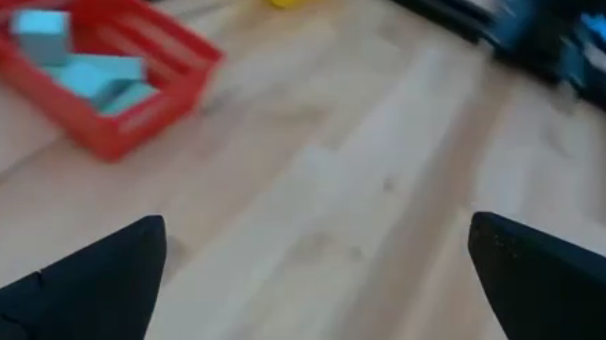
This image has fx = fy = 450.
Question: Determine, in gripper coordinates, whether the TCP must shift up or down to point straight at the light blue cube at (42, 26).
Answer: up

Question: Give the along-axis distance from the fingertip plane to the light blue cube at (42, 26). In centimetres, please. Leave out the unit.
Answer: 23.0

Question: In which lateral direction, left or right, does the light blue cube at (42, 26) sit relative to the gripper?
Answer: left

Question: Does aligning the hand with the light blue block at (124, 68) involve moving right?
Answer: No

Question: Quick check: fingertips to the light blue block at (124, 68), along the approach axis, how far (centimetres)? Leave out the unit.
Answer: 25.3

